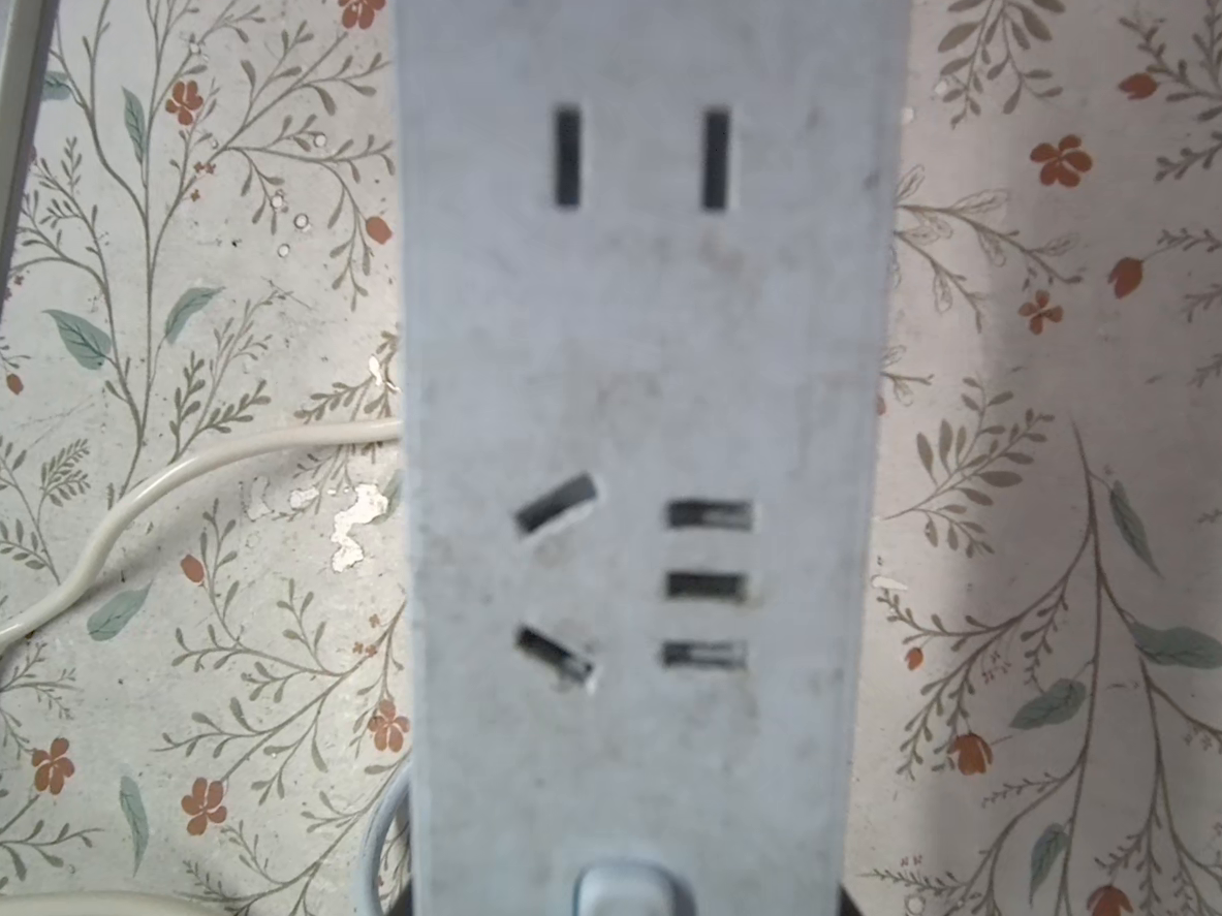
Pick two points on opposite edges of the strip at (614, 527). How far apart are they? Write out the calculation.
Physical span ≈ 4.0 cm
Edges: (407, 527), (869, 527)
Span in pixels = 869 − 407 = 462 px
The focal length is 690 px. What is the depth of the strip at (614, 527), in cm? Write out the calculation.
Depth = focal length × physical span / span in pixels = 690 × 4.0 / 462 = 6.0 cm
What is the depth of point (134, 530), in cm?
26.0
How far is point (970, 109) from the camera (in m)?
0.225
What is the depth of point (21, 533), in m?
0.267
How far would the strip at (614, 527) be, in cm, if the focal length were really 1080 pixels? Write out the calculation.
Depth = focal length × physical span / span in pixels = 1080 × 4.0 / 462 = 9.4 cm
